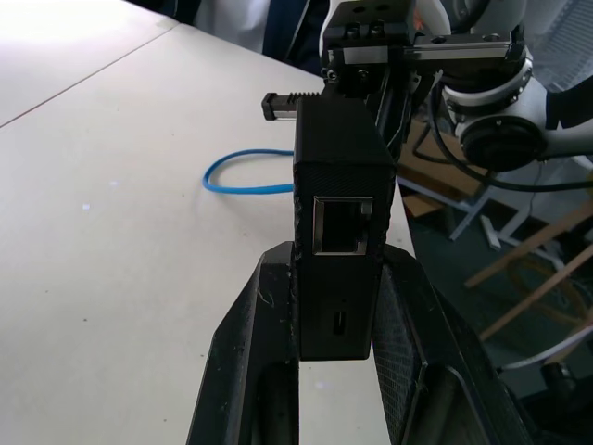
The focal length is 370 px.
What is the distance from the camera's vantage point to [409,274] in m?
0.077

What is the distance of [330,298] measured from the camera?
8.5cm

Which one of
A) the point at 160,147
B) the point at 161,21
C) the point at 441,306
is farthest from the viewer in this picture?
the point at 161,21

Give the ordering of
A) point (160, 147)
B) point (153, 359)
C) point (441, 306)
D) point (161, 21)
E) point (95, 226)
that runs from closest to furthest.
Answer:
point (441, 306) < point (153, 359) < point (95, 226) < point (160, 147) < point (161, 21)

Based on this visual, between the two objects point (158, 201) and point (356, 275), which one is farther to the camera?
point (158, 201)

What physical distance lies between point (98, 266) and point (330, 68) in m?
0.193

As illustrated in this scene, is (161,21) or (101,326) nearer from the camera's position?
(101,326)

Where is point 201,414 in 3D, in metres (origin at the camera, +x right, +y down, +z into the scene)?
(-0.015, 0.029, 0.056)

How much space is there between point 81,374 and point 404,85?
212 mm

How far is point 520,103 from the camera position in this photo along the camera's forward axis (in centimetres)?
27.2

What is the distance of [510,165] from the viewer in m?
0.302

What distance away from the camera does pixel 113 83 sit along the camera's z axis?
16.60 inches

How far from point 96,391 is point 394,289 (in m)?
0.181

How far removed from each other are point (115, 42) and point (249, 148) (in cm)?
28.4

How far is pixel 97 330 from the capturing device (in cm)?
20.9

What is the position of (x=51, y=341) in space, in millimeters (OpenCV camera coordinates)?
(-133, 64, 196)

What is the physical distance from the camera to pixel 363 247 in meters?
0.081

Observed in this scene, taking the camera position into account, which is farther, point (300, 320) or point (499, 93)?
point (499, 93)

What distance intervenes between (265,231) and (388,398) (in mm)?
246

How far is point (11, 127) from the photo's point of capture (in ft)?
1.020

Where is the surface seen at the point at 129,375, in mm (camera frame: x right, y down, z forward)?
(-91, 82, 197)

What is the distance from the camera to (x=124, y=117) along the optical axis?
37.8 cm

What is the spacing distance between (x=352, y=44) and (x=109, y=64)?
0.427 meters
